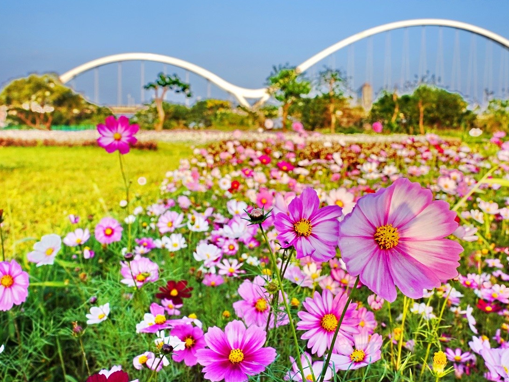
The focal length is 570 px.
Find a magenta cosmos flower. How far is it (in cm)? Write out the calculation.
Pixel: (400, 240)
Opposite edges: (341, 229), (460, 251)
Size in pixels = √((460 − 341)² + (251 − 229)²) = 121 px
True size ≈ 9.0 cm
Distance from the camera = focal length × true size / size in pixels = 570 × 9.0 / 121 = 42.4 cm
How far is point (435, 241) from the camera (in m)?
0.42
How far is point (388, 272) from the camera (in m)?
0.42
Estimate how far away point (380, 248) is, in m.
0.42
